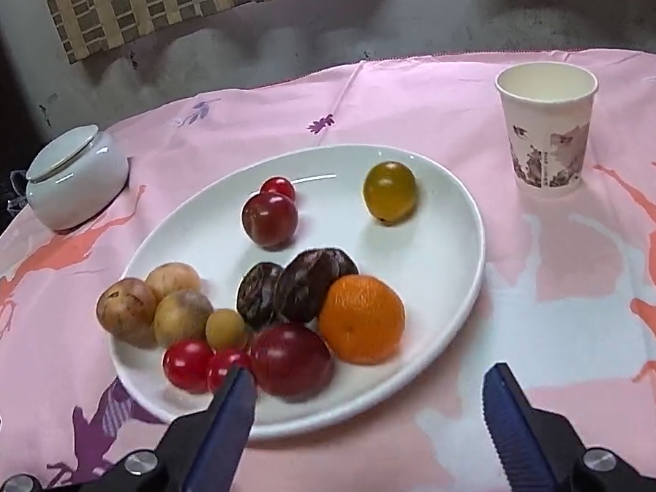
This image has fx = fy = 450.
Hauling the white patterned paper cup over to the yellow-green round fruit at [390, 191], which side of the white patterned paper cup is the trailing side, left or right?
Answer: right
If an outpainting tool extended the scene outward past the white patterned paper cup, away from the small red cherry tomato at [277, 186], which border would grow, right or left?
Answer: right
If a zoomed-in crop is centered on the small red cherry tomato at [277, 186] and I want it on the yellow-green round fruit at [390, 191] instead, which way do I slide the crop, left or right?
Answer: right
